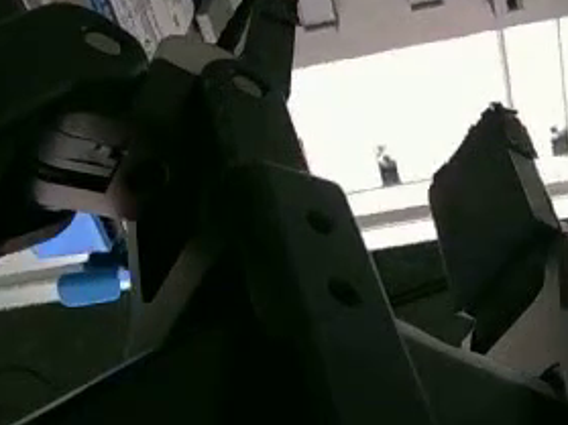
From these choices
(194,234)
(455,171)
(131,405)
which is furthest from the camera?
(455,171)

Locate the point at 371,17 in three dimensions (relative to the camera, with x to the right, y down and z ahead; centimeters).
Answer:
(3.6, -7.9, 32.1)

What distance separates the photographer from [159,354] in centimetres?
7.8

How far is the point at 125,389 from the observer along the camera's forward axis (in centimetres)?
7.3

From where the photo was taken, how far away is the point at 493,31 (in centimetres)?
32.4

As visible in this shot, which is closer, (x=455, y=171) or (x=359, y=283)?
(x=359, y=283)

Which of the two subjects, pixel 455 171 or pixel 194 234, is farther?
pixel 455 171

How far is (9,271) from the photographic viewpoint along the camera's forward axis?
0.433m

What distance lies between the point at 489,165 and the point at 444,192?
0.012 meters

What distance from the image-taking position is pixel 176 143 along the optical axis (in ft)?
0.355

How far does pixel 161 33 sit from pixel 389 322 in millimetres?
193

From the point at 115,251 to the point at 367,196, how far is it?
0.197m

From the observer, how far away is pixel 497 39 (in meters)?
0.334

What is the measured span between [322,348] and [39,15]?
0.058 m

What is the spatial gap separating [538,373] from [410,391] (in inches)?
1.35

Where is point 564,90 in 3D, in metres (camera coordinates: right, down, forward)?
(0.123, -0.053, 0.346)

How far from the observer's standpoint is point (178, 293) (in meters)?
0.097

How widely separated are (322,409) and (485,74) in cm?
29.8

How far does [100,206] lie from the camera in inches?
4.27

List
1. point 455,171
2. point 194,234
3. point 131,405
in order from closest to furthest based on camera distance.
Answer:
point 131,405
point 194,234
point 455,171

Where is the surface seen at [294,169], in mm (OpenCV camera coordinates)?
(1, -5, 100)

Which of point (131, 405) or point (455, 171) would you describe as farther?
point (455, 171)

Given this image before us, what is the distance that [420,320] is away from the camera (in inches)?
57.11
